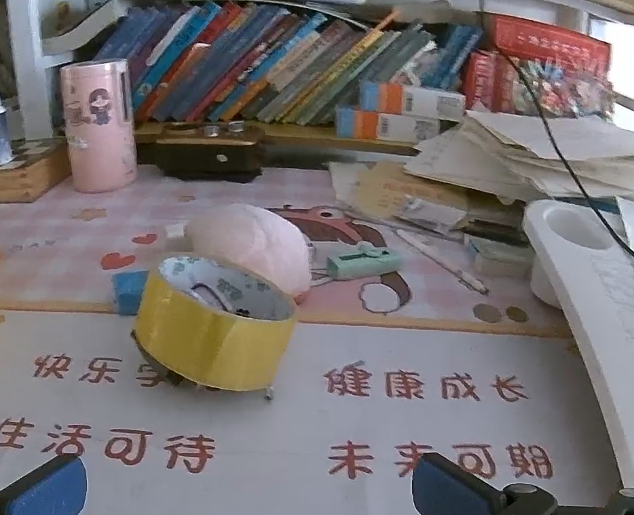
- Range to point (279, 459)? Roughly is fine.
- Close to 0.26 meters.
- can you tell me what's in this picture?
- a cluttered desk with a printed cover, a roll of yellow tape, a soft pink object, a pink cup, stacks of paper and a row of books at the back.
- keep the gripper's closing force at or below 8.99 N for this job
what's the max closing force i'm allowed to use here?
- 8.99 N
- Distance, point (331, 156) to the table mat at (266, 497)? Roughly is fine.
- The distance is about 0.56 meters.
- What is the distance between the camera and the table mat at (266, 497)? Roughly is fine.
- It's about 0.23 meters away.
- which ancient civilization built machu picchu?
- the inca built machu picchu in the 15th century.
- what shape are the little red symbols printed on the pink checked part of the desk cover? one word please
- heart
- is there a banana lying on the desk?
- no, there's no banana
